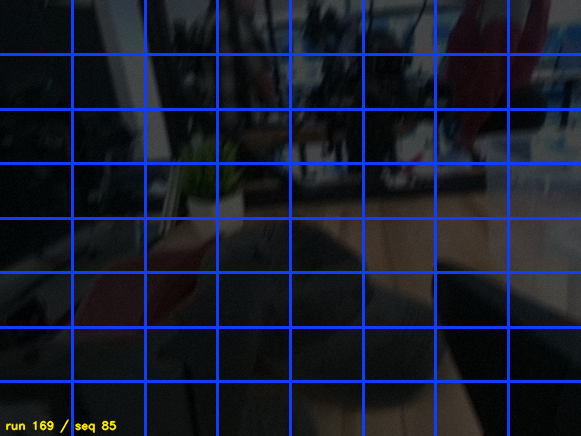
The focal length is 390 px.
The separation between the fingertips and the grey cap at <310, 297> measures 210mm.
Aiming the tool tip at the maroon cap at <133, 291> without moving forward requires 227mm to the left and 182mm down.
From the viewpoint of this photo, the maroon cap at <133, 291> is 454mm away.
